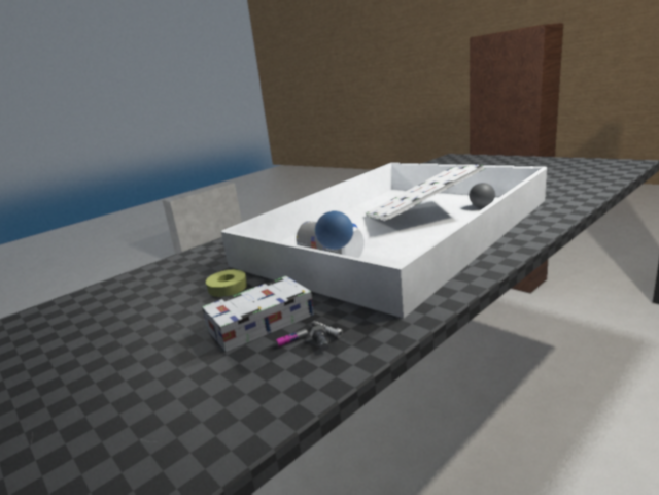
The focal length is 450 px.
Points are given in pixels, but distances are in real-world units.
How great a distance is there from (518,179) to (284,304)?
0.700 metres

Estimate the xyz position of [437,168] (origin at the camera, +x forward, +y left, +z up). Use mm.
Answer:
(1185, -277, 204)

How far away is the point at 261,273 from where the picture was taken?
32.32 inches

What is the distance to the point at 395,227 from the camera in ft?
3.230

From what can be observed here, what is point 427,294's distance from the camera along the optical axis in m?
0.680

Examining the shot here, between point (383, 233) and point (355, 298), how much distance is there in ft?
0.994

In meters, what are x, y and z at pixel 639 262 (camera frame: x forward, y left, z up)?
(2.363, -1.549, -0.075)

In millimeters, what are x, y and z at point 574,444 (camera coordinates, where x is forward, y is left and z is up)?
(1342, -700, -566)

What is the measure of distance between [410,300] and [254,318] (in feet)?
0.719

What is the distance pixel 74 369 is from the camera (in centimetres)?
59.3

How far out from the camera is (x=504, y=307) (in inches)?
82.06

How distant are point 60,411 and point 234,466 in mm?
250

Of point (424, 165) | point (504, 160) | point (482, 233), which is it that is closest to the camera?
point (482, 233)

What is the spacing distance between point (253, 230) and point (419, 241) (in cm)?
33.3

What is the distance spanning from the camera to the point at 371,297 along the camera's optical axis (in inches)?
26.04

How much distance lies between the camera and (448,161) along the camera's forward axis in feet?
5.138

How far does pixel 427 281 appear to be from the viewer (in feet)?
2.209

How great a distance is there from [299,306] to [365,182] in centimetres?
61.1

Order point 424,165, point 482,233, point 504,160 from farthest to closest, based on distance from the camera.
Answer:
point 504,160 → point 424,165 → point 482,233

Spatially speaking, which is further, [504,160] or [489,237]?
[504,160]

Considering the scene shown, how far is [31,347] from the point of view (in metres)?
0.663

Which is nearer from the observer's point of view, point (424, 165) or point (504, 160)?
point (424, 165)
